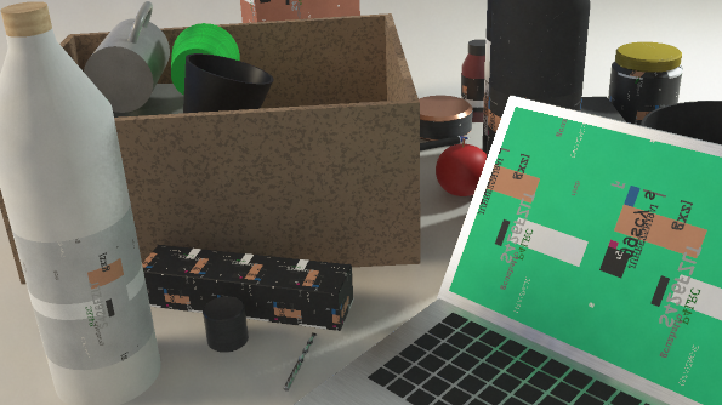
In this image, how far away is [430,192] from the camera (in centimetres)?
93.0

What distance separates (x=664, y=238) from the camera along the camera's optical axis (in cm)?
62.2

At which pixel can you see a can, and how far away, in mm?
(444, 118), 1035 mm

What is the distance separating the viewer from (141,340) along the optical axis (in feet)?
2.06

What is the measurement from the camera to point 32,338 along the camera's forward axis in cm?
70.9

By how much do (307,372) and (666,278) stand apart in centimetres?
28.7

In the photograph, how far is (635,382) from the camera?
2.027ft

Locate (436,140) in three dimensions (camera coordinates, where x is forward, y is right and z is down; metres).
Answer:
(1.047, 0.097, -0.081)

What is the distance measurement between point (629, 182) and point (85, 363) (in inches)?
17.49

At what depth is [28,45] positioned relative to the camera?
0.51m

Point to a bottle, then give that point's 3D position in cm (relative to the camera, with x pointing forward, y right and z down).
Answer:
[70, 217], at (54.7, -20.2, 1.1)

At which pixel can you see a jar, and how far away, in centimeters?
(644, 79), 95.0 centimeters

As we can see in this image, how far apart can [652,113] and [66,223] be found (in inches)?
24.02

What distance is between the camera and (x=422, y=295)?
2.464 ft

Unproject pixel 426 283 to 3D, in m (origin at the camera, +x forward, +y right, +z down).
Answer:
(0.768, 0.061, 0.076)

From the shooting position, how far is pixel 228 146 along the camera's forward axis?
0.73 meters

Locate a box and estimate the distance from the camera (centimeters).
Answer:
[251,284], 70.5 centimeters
